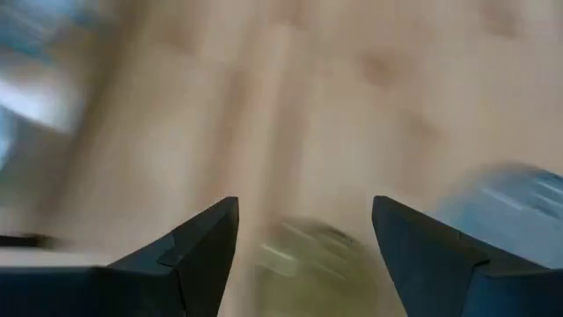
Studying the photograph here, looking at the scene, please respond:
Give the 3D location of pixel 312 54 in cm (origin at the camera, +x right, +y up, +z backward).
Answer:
(2.9, 10.6, -28.1)

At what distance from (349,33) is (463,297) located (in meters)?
0.271

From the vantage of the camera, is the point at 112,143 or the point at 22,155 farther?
the point at 112,143

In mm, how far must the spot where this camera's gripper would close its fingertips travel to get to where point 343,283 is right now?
122

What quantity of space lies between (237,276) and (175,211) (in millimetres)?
81

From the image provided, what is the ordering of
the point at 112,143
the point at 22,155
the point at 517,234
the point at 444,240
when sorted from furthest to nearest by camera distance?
the point at 112,143 > the point at 22,155 > the point at 517,234 > the point at 444,240

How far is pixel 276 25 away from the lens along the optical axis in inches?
12.01

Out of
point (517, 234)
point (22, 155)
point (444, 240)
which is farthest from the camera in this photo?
point (22, 155)

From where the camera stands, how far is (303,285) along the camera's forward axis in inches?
8.28

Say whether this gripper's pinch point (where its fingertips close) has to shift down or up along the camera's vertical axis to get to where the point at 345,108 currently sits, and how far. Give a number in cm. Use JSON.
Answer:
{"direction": "up", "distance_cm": 6.6}

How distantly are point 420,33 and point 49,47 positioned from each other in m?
0.377

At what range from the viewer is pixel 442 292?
2.69 inches

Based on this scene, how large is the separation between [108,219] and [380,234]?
0.259m

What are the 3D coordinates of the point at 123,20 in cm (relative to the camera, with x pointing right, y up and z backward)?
(-17.0, 15.0, -30.0)

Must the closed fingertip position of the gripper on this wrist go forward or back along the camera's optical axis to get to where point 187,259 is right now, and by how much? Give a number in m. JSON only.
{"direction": "back", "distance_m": 0.048}

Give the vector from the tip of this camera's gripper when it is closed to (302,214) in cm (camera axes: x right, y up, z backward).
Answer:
(0.5, -2.3, -11.9)

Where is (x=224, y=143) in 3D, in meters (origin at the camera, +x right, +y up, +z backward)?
(-0.055, 0.017, -0.266)

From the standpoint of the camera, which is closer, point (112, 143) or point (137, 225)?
point (137, 225)

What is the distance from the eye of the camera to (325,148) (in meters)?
0.244

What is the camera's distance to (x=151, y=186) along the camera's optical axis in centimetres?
26.7

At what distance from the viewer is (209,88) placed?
29.3 centimetres

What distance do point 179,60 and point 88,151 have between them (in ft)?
0.449

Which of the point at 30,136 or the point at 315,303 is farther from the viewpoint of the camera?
the point at 30,136

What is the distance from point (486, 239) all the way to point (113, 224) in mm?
306

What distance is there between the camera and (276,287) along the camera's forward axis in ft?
0.701

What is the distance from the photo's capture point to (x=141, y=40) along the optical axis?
341 mm

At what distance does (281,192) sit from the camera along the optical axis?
238 mm
